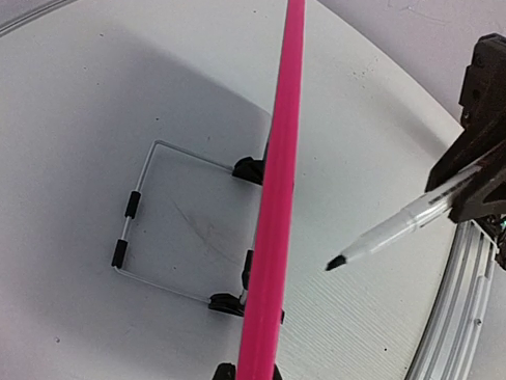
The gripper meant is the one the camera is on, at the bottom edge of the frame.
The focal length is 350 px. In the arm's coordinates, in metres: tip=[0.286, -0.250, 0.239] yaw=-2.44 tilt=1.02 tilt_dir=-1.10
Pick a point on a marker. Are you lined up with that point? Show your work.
Marker: pixel (428, 207)
Where the gripper would land if it went straight down: (162, 377)
Error right in the picture: about 0.061 m
Error up in the picture: about 0.053 m
Picture right, in the arm's axes = (cos(yaw), sin(yaw)) = (cos(-2.44), sin(-2.44)) = (-0.764, -0.645)
Picture up, in the arm's axes = (-sin(yaw), cos(yaw)) = (0.645, -0.764)
Move = error right * picture right + error up * picture up = 0.061 * (-0.764, -0.645) + 0.053 * (0.645, -0.764) = (-0.012, -0.080) m
Target = tip + move = (0.286, -0.250) + (-0.012, -0.080) = (0.274, -0.330) m
Length of the move = sqrt((-0.012)^2 + (-0.080)^2) = 0.081 m
Lined up (within 0.02 m)? 0.081 >= 0.02, so no
